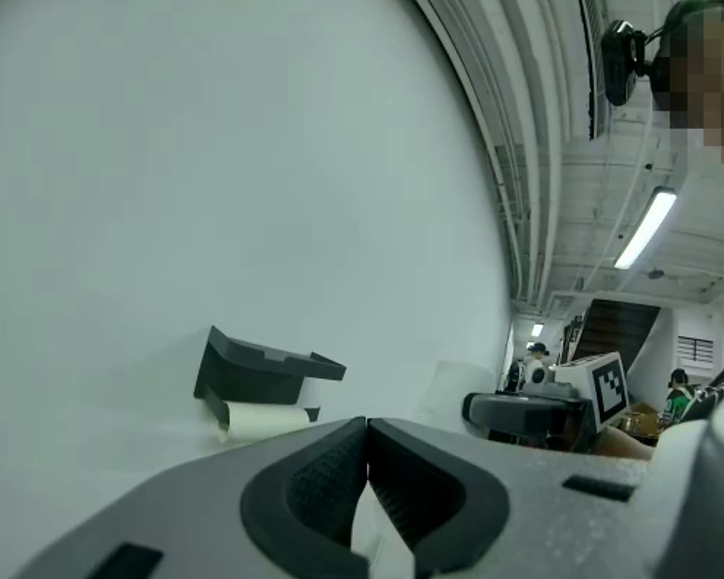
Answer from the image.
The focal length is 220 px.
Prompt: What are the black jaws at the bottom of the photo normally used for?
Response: Gripping and picking up objects

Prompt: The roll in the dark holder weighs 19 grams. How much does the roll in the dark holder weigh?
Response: The roll in the dark holder weighs 19 grams.

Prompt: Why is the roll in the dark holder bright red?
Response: It isn't red; it's off-white.

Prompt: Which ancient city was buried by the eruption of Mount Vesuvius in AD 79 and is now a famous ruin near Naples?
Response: The city was Pompeii.

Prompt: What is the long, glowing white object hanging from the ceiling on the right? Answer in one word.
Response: Light

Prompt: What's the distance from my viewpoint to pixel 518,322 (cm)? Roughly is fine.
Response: 419 centimetres.

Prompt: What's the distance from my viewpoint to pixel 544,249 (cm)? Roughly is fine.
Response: 200 centimetres.

